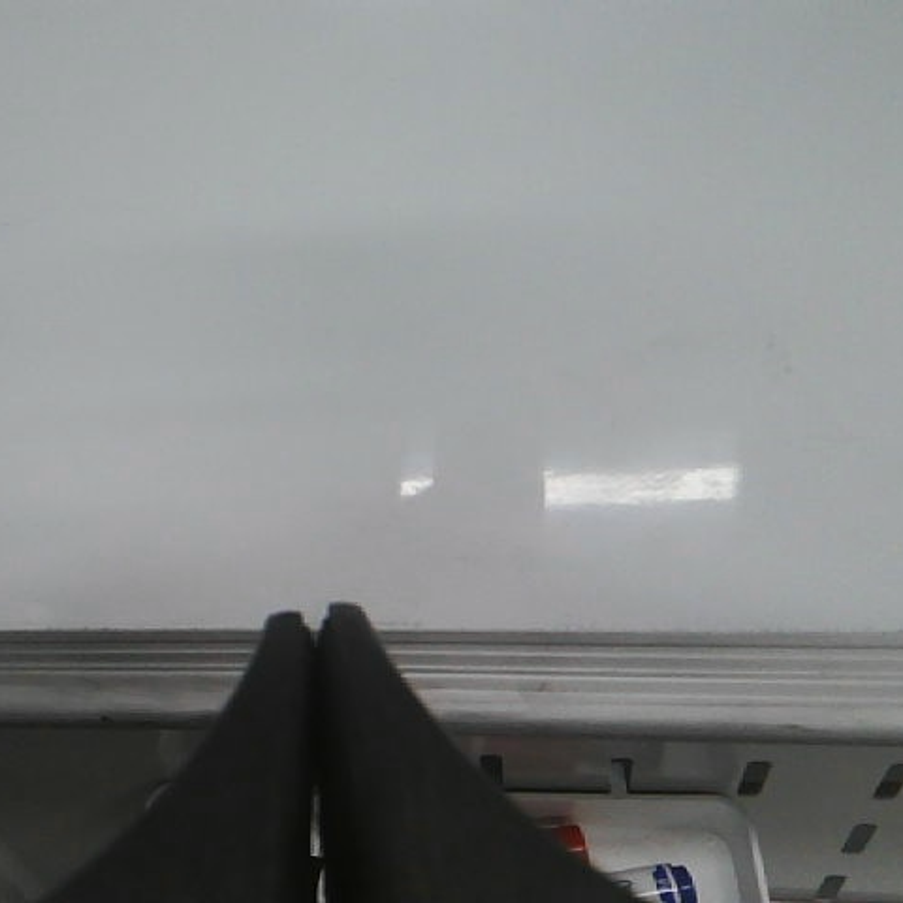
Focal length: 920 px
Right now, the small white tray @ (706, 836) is 242 millimeters from the gripper tips.
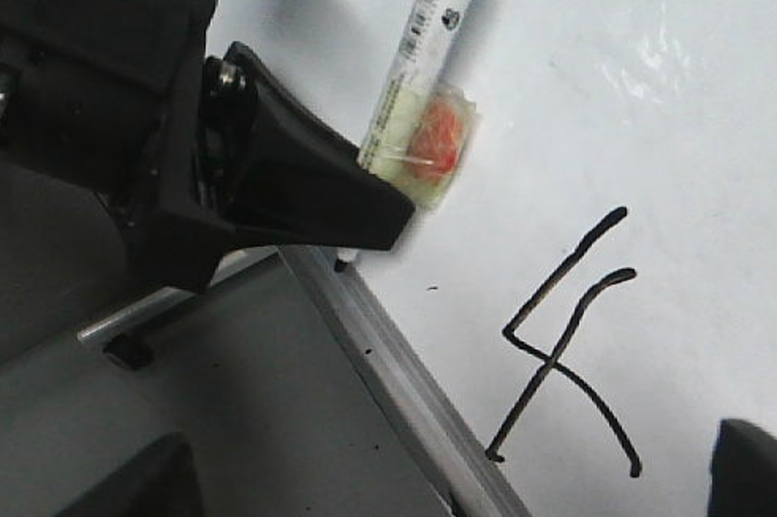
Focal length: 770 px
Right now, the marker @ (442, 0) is 182 millimeters from the gripper tips.
